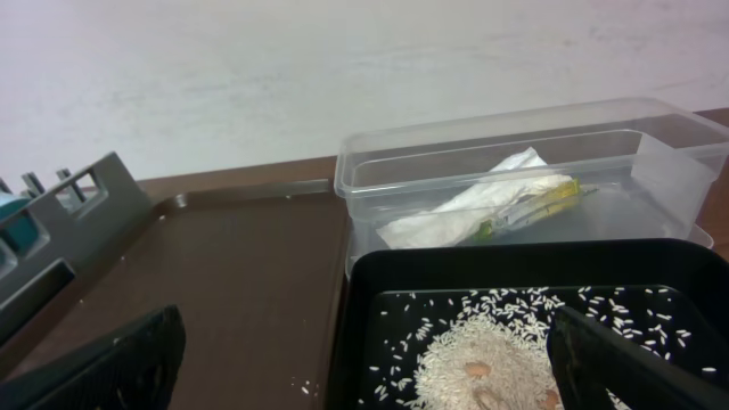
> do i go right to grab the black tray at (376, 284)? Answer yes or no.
Yes.
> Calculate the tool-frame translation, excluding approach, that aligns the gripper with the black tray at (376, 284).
0.012 m right, 0.132 m down.
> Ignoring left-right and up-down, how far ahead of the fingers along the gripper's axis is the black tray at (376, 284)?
0.200 m forward.
